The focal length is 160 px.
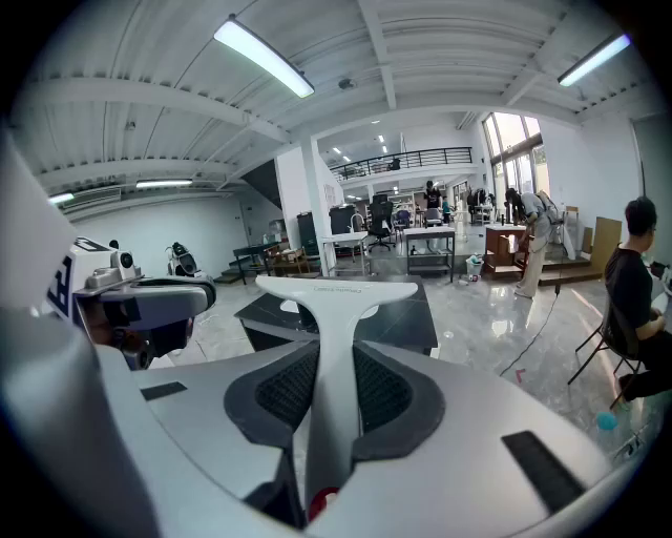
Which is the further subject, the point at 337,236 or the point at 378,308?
the point at 337,236

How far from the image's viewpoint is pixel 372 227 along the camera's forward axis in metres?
3.064

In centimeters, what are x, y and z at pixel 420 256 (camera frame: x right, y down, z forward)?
(132.4, -12.9, 238.4)

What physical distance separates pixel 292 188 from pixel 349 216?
1.521 meters

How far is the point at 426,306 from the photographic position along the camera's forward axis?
20.14 inches

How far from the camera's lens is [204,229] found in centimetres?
377.9

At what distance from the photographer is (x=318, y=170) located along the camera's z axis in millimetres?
2556

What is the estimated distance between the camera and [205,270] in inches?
150.82

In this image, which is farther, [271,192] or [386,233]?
[271,192]

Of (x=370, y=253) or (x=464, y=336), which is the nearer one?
(x=464, y=336)

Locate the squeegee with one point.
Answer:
(334,316)

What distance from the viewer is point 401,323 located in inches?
18.20

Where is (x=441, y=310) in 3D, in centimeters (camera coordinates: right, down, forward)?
(113.3, 49.8, 152.9)

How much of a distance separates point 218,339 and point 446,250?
337.3 cm

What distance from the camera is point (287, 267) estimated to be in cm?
312.0

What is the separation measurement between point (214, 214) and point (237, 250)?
2.118 metres

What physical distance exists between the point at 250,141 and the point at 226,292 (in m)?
3.192

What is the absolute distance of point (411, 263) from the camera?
8.164 ft
